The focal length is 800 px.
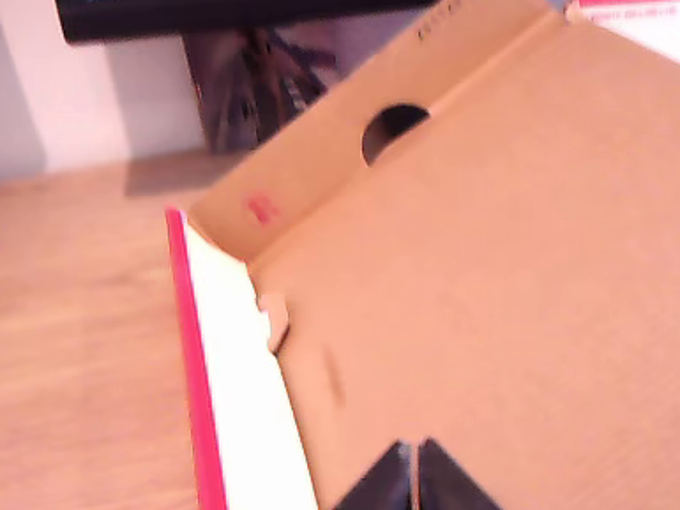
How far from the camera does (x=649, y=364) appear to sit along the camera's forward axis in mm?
212

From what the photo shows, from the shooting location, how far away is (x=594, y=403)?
215mm

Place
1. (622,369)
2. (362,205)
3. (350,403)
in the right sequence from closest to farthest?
(622,369) < (350,403) < (362,205)

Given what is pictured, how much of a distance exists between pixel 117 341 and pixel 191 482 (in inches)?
4.11

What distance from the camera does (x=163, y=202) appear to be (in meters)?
0.50

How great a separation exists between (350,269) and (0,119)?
300 millimetres

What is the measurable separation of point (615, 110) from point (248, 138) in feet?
1.05

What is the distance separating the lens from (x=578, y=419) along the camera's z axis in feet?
0.71

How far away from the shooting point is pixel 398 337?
29.2 centimetres

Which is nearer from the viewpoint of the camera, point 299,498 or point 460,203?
point 299,498

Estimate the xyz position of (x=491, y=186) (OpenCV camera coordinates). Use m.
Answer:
(0.060, -0.028, 0.316)

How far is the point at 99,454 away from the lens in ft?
1.01

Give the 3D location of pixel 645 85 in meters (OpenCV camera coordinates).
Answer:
(0.114, -0.064, 0.296)

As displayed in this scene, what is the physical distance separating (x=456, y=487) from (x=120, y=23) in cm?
35.9

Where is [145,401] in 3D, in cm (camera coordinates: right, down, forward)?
(-8.0, 6.1, 33.4)

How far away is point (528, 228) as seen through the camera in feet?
0.93

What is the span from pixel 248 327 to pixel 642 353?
0.563 feet

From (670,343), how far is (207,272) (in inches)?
8.08

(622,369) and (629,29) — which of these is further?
(629,29)

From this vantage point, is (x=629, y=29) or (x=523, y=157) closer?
(x=523, y=157)

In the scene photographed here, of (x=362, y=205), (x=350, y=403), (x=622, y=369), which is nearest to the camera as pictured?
(x=622, y=369)

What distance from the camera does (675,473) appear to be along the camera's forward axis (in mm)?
186

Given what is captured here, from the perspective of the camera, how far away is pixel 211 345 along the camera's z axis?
0.30 metres
